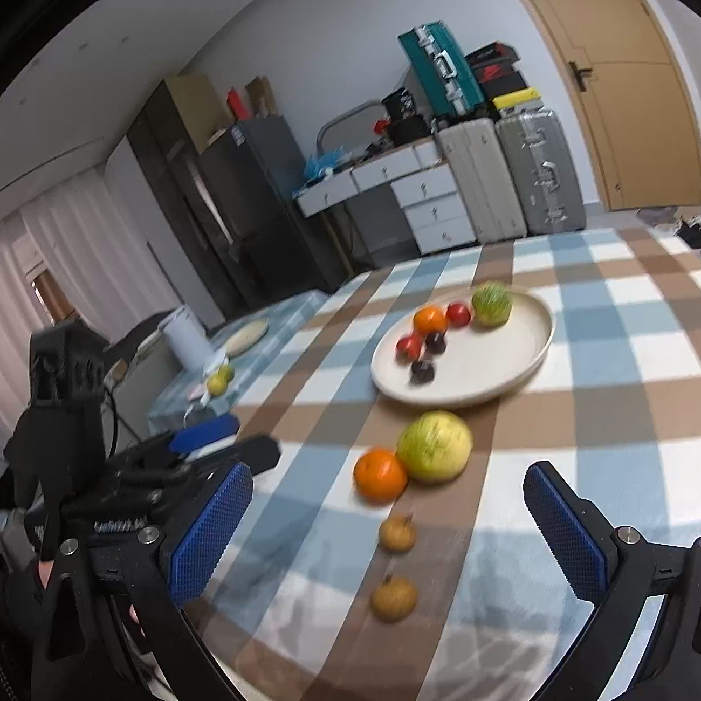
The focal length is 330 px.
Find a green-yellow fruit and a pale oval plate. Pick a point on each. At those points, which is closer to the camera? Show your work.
Green-yellow fruit: at (433, 448), depth ≈ 21.4 cm
Pale oval plate: at (481, 363), depth ≈ 32.0 cm
Compare the depths: 21.4 < 32.0
Closer to the camera: green-yellow fruit
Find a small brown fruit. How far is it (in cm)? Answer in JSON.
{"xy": [394, 597], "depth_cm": 15.5}
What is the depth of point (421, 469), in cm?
21.7
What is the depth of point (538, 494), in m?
0.10
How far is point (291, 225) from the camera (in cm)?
196.3
